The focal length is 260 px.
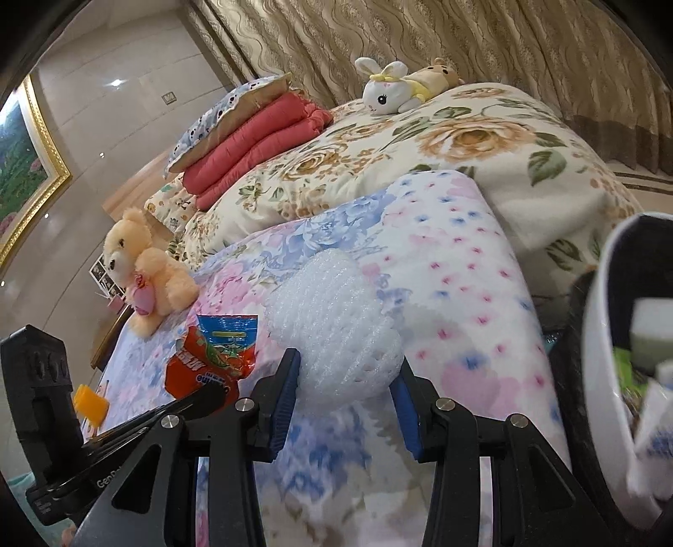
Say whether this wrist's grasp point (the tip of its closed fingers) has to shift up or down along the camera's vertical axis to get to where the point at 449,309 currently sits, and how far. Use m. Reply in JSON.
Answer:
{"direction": "up", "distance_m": 0.023}

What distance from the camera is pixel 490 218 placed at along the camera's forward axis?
0.700 ft

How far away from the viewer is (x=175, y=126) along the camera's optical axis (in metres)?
1.118

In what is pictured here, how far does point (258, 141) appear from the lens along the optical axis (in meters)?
0.733

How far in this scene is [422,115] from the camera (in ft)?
1.335

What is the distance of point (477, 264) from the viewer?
0.172 metres

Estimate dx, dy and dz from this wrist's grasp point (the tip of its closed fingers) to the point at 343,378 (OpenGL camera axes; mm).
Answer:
(-1, 3, 35)

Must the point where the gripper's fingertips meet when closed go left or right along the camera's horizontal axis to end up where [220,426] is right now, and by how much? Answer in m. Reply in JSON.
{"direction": "left", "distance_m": 0.038}

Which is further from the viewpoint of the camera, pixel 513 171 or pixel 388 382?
pixel 513 171

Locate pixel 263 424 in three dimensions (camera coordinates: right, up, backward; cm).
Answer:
(-2.4, -4.2, -7.0)

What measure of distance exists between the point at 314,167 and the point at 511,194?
1.244 ft

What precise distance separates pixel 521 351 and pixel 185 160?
105.6 cm

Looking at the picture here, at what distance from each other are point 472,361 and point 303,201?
0.410 meters

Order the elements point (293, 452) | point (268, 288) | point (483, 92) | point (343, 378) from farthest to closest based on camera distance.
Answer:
point (483, 92), point (268, 288), point (293, 452), point (343, 378)

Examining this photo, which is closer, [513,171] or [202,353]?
[202,353]

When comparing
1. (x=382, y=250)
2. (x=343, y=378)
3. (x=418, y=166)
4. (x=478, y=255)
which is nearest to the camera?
(x=343, y=378)

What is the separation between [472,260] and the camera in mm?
177

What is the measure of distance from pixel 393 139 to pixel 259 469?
0.500 metres

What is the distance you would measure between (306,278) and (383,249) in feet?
0.392

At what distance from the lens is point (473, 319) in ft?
0.477

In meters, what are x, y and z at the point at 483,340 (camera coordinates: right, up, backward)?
(0.082, -0.030, -0.133)

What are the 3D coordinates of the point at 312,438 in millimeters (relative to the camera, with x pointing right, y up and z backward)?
(-19, -93, -142)

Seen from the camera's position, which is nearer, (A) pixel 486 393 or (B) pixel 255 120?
(A) pixel 486 393

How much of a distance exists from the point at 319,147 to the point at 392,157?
25.5cm

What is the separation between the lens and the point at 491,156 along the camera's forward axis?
0.262 m

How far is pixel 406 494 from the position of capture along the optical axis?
0.312 ft

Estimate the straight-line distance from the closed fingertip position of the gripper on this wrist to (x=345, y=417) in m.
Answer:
0.044
